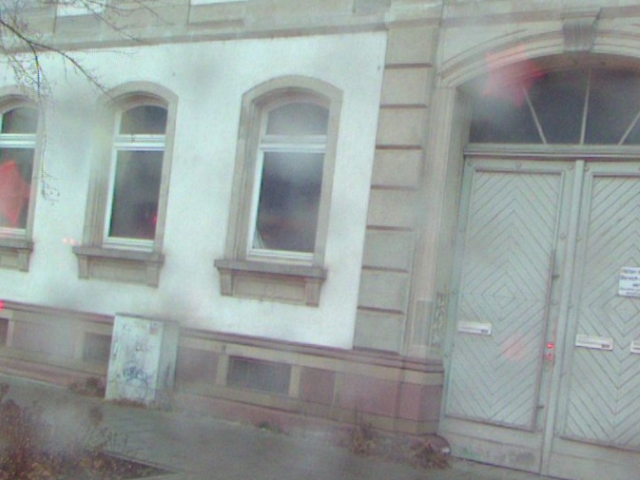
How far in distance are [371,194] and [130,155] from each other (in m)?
3.79

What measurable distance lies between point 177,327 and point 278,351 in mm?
1418

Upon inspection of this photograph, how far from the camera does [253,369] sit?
37.0 ft

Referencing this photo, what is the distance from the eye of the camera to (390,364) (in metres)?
9.92

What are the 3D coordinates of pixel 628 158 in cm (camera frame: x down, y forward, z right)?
(-77, 940, 304)

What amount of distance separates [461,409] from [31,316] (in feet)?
20.5

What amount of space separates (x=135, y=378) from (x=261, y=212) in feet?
8.10

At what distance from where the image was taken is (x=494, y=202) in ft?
33.1

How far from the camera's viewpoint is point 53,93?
43.1ft

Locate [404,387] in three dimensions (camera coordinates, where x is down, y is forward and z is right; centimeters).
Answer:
(150, 985, 89)

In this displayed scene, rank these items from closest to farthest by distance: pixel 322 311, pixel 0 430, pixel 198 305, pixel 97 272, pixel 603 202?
pixel 0 430 < pixel 603 202 < pixel 322 311 < pixel 198 305 < pixel 97 272

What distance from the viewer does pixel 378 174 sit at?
10246mm

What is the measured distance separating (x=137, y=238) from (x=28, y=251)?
1745 mm

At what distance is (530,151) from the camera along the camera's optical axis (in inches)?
391

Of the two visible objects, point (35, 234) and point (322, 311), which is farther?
point (35, 234)

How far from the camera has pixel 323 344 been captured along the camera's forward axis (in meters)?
10.5

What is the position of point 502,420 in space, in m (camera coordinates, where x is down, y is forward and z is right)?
(1.83, 9.73, 1.92)

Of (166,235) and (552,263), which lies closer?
(552,263)

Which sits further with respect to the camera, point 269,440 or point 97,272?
point 97,272

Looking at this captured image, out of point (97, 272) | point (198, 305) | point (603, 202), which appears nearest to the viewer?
point (603, 202)

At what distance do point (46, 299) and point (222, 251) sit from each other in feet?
9.97

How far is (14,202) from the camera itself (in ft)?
42.1

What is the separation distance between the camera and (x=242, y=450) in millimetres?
9055
